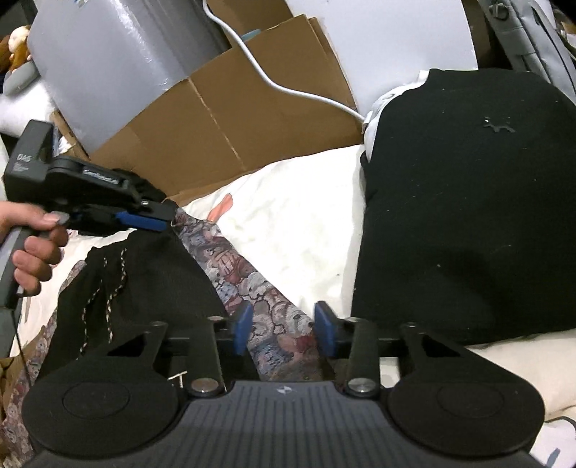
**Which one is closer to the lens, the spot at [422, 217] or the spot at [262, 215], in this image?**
spot at [422, 217]

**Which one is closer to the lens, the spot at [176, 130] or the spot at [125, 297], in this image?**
spot at [125, 297]

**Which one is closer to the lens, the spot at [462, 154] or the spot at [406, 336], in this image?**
spot at [406, 336]

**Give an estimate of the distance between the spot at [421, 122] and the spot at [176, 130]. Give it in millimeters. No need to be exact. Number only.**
444

